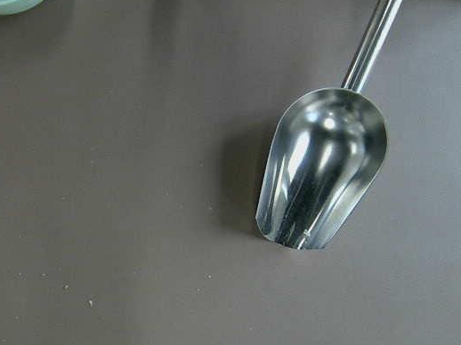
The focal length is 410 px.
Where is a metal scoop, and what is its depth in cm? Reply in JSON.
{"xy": [329, 145], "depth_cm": 37.5}
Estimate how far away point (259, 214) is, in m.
0.369
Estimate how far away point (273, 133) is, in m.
0.397
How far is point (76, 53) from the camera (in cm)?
40.1
